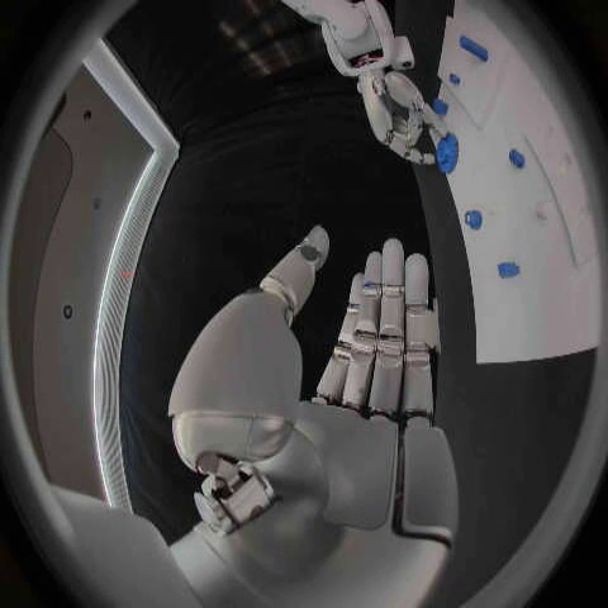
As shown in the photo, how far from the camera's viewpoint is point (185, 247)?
33.74 inches

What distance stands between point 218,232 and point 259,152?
50.5cm

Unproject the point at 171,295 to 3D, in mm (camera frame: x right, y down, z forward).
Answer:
(-761, -38, 799)

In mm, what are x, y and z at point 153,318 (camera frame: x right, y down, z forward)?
(-914, 69, 792)

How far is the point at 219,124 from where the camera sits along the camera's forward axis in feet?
3.842

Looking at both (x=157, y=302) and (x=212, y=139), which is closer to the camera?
(x=157, y=302)

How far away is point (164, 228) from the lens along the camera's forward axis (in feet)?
3.167

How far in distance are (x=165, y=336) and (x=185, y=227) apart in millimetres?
555

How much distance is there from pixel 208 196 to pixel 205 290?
1.792 feet

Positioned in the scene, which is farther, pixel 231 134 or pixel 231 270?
pixel 231 134

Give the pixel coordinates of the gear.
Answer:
(446, 152)

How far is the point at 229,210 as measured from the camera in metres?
0.846

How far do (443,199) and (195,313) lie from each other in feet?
3.185

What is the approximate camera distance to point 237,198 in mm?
858

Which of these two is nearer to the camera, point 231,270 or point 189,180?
point 231,270

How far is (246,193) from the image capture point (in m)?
0.850

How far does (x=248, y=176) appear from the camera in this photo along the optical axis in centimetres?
88.2

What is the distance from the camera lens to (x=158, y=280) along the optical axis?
33.48 inches
